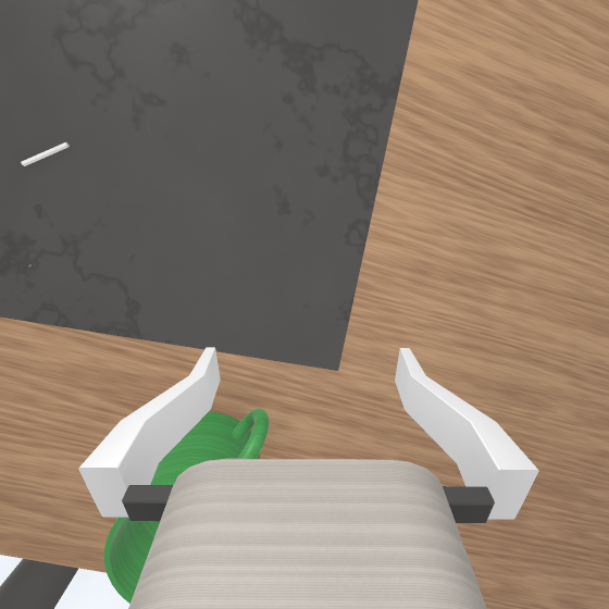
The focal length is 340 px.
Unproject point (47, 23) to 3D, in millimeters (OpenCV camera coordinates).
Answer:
(-171, -187, 229)

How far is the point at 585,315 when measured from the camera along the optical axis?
11.68 inches

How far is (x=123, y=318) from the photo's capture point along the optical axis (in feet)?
0.862

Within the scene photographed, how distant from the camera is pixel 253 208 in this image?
0.848 feet

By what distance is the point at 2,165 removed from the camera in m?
0.240

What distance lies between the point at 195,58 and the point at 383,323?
0.238 meters

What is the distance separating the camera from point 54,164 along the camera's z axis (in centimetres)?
24.2

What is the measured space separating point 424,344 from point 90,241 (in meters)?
0.272

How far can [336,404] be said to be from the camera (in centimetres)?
28.9

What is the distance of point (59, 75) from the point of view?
23.4cm

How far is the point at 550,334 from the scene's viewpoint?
0.973 feet

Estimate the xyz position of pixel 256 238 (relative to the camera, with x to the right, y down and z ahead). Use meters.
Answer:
(-0.037, -0.050, 0.262)

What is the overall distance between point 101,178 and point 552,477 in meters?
0.459

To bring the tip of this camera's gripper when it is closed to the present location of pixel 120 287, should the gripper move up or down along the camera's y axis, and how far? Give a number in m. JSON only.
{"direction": "up", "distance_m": 0.043}

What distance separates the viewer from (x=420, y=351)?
11.35 inches

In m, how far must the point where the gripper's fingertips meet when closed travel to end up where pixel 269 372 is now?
0.114

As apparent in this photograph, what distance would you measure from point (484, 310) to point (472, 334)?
2.2 cm

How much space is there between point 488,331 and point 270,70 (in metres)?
0.266

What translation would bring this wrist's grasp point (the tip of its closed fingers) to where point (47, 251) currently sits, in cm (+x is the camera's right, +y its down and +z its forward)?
(-18.9, -6.9, 7.8)

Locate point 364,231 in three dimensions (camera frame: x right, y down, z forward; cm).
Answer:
(4.7, -5.7, 26.8)

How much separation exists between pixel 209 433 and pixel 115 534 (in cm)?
7.6
